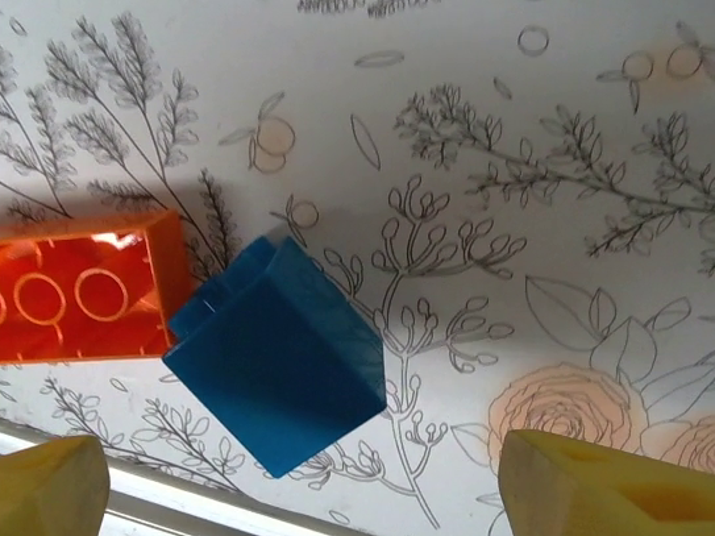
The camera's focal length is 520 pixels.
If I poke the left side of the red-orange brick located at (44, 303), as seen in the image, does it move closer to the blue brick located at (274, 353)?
Yes

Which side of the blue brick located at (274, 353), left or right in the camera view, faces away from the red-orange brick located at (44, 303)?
Right

